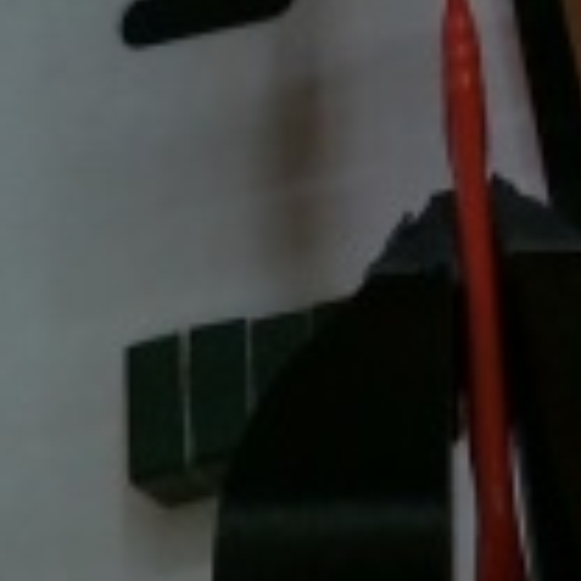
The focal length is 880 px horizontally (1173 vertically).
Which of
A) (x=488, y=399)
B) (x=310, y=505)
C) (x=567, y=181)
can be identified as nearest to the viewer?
(x=310, y=505)

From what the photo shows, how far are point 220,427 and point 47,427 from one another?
82 mm

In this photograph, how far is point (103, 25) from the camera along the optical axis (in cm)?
38.9

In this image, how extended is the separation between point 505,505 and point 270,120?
0.273 m

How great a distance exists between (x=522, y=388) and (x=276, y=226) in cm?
25.3

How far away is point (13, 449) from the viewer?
352mm

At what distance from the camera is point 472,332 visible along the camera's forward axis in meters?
0.107

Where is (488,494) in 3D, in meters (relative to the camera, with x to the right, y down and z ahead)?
(0.023, 0.017, 0.100)

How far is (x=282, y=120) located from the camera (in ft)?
1.181

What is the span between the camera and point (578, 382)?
84 mm

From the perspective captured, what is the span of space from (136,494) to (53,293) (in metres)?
0.071

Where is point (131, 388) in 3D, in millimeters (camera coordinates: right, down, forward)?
(-53, 24, 315)

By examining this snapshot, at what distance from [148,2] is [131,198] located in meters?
0.069

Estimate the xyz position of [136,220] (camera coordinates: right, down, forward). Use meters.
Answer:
(-0.060, -0.022, 0.363)

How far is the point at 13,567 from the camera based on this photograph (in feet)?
1.120

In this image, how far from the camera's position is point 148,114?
37.4cm

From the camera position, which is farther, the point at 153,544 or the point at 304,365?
the point at 153,544

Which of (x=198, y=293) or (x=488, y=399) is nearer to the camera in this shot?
(x=488, y=399)

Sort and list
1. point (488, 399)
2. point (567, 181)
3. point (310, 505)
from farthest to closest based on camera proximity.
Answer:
point (567, 181)
point (488, 399)
point (310, 505)

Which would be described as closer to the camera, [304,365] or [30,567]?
[304,365]

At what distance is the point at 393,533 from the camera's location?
0.073 m

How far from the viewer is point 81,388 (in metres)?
0.352

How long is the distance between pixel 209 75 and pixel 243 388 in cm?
11.5
